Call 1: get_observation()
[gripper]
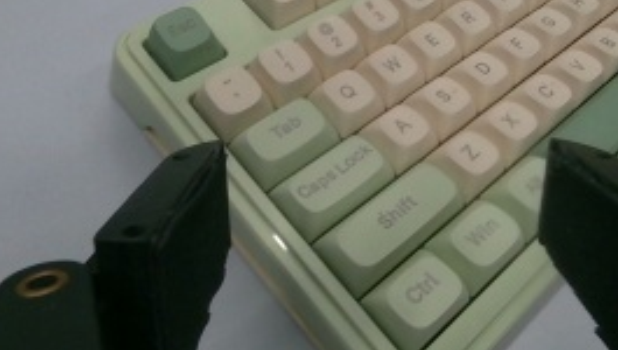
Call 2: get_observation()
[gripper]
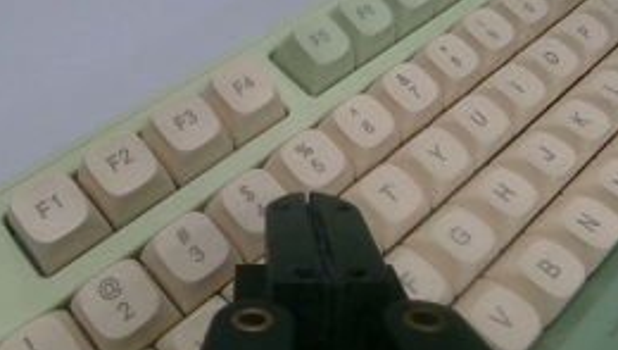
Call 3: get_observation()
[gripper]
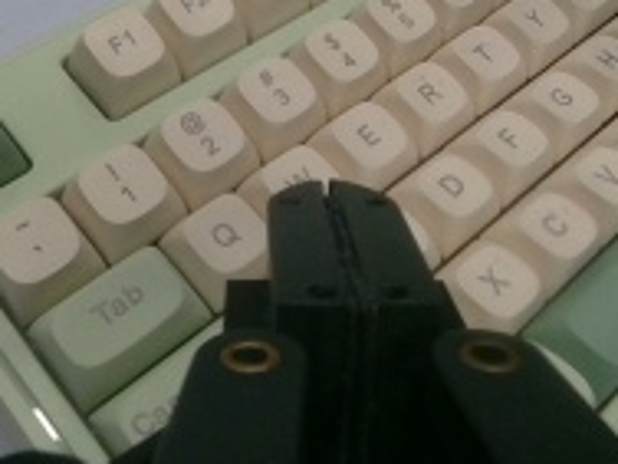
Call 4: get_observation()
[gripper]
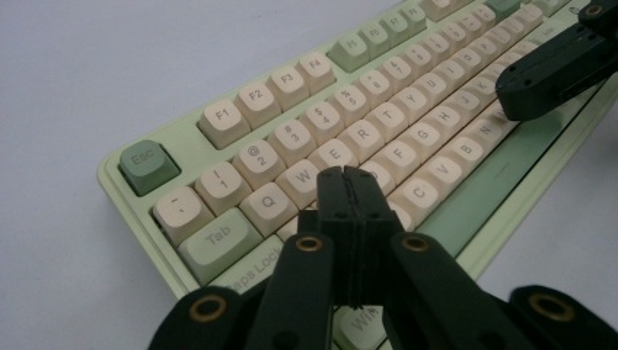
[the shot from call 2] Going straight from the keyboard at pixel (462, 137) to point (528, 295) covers 4.6 cm.
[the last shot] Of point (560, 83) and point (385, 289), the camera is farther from point (560, 83).
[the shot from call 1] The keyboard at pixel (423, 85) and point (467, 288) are 6.8 cm apart.
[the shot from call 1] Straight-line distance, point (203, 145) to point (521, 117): 10.2 cm.
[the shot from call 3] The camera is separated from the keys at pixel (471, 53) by 16.3 cm.
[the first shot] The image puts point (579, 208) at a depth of 8.5 cm.
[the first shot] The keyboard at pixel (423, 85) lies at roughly 16.3 cm from the camera.
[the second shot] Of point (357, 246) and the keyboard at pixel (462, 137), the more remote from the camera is the keyboard at pixel (462, 137).
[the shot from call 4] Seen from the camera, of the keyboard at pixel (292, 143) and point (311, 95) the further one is point (311, 95).
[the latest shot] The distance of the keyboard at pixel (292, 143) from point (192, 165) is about 4.5 cm.
